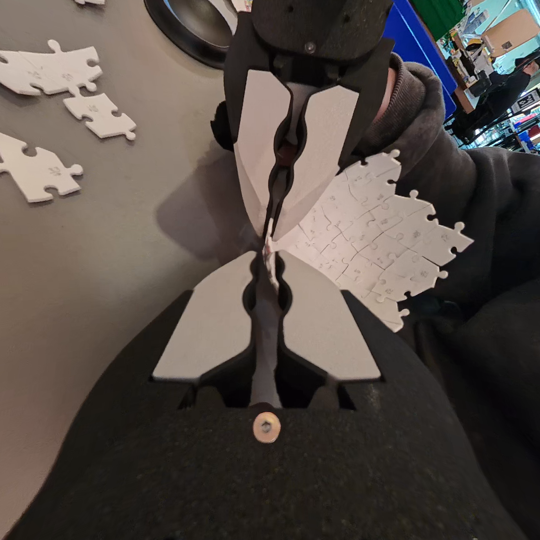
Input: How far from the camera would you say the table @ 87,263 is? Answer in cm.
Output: I'd say 12.1 centimeters.
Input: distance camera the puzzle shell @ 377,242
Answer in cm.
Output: Around 18.9 centimeters.
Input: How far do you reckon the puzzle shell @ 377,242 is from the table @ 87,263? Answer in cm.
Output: Looks like 19.9 centimeters.
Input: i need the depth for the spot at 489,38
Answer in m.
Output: The spot at 489,38 sits about 1.698 meters away.
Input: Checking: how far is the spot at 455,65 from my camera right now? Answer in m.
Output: Roughly 1.174 meters from the viewpoint.
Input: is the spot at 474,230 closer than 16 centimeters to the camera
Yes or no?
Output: no
